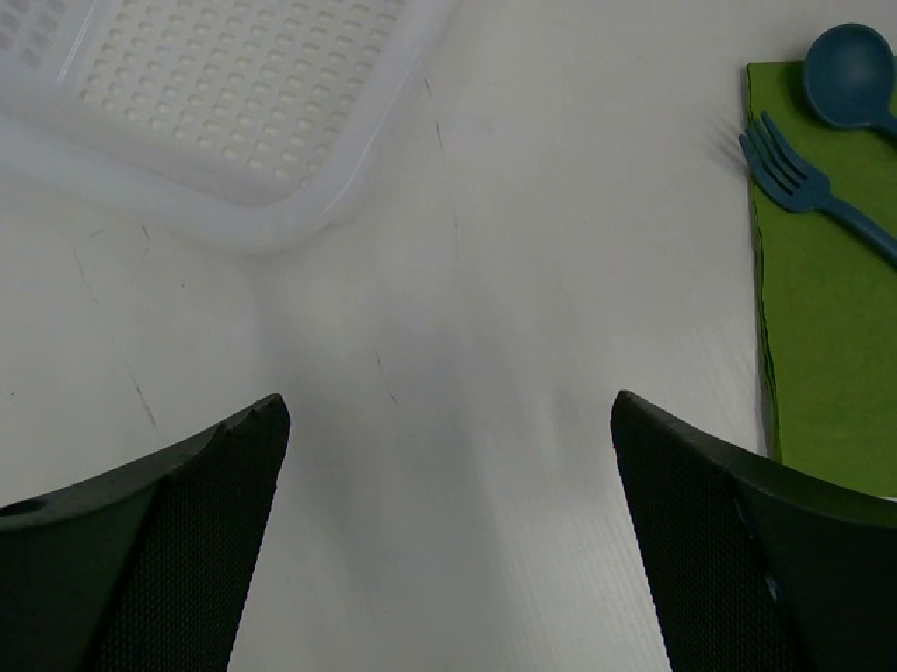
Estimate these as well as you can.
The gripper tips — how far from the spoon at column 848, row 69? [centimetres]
~23.3 cm.
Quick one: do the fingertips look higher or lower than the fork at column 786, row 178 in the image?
Lower.
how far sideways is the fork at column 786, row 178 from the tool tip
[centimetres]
Right by 15.2 cm.
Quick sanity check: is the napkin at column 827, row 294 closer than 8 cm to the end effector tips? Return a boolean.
False
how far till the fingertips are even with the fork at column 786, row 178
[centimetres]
~12.3 cm.
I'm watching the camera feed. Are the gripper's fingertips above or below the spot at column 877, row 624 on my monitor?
Above.
